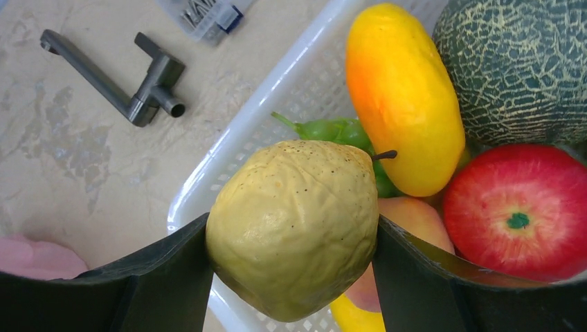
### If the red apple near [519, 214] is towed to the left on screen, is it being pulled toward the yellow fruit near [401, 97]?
yes

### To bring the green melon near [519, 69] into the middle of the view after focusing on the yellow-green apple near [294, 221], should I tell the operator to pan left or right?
right

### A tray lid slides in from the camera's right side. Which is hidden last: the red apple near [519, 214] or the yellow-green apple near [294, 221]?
the yellow-green apple

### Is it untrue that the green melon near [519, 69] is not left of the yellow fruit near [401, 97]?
no

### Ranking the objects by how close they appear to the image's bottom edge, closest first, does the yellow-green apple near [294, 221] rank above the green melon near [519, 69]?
yes

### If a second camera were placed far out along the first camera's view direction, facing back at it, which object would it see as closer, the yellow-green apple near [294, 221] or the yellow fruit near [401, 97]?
the yellow fruit

